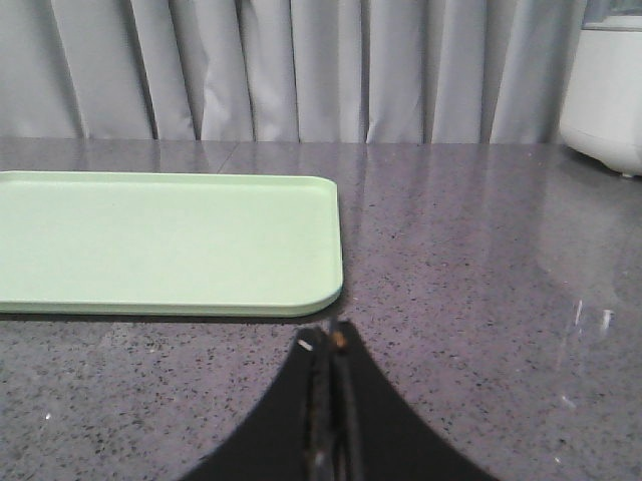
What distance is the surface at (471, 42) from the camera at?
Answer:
0.671 m, roughly.
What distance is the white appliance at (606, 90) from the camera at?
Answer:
0.556 m, roughly.
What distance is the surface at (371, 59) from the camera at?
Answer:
0.687 m, roughly.
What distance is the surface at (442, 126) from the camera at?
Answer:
0.723 m, roughly.
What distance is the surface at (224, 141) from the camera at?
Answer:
0.735 m, roughly.
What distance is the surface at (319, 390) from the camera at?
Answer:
0.086 m, roughly.
